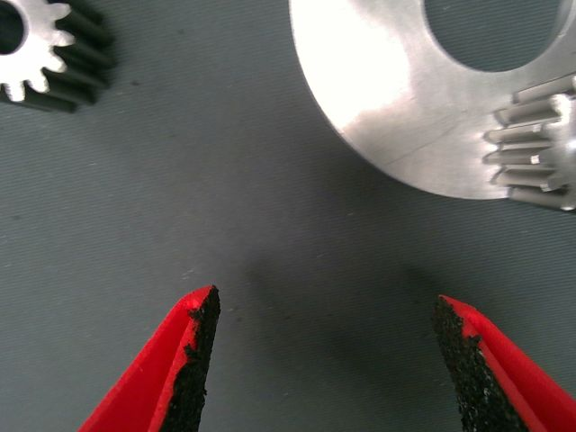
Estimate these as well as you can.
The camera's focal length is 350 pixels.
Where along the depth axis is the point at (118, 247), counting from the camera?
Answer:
12.9 cm
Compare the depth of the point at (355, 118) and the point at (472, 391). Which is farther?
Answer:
the point at (355, 118)
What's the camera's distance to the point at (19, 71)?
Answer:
9.9 cm
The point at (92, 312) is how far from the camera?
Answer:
13.4 cm
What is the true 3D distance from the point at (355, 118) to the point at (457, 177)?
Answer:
4.1 cm
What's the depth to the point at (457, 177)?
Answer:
12.2 cm
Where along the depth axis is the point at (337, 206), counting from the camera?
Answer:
12.7 cm
